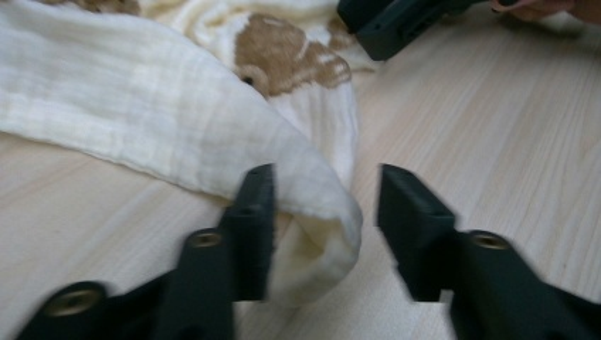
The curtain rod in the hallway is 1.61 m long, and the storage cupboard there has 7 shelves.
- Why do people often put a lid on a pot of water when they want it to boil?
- The lid keeps heat in, so the water boils sooner.
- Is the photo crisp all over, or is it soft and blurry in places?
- Soft and blurry in places
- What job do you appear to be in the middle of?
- Handling or folding a towel
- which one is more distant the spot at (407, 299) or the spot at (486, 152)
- The spot at (486, 152)
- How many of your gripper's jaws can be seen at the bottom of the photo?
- Two
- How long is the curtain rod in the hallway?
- The curtain rod in the hallway is 1.61 m long.
